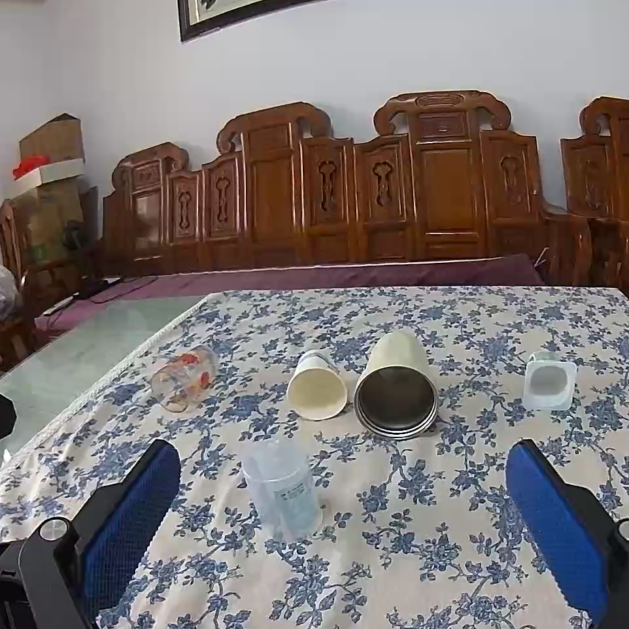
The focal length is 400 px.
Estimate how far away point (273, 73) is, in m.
1.451
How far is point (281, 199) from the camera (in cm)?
158.1
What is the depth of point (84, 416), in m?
0.536
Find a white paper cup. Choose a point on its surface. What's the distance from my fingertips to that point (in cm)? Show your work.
Where the fingertips would meet: pixel (346, 444), depth ≈ 12.9 cm
White paper cup: pixel (318, 392), depth ≈ 48.0 cm
Forward = object depth - fingertip depth = 48.0 - 12.9 = 35.1 cm
Right of the fingertips ≈ -3.1 cm
Down from the fingertips ≈ 3.5 cm
Straight-line distance = √(forward² + right² + down²) = √(35.1² + (-3.1)² + 3.5²) = 35.4 cm
